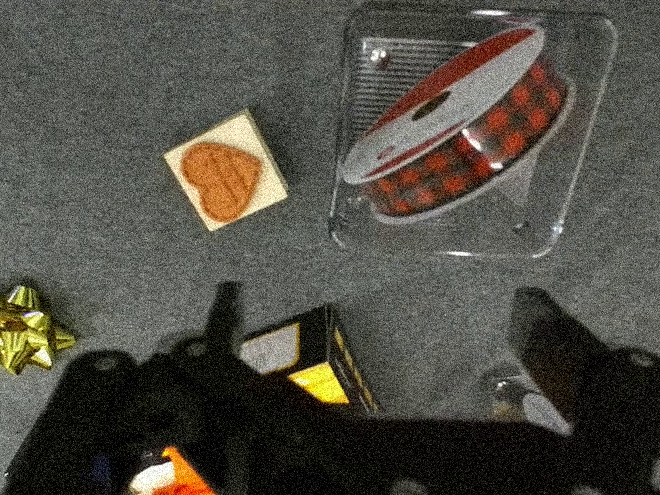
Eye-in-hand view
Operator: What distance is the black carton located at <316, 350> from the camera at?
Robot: ~289 mm
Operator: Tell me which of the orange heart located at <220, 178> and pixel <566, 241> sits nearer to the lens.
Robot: the orange heart located at <220, 178>
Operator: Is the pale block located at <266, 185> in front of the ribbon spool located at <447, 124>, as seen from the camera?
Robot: no
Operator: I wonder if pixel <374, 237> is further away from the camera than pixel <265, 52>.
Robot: yes
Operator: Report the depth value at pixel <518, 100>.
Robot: ~185 mm
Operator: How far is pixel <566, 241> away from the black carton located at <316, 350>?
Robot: ~167 mm
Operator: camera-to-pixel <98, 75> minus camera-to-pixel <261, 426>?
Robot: ~178 mm
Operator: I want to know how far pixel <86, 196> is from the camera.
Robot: ~296 mm
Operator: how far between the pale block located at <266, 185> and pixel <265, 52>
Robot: ~70 mm
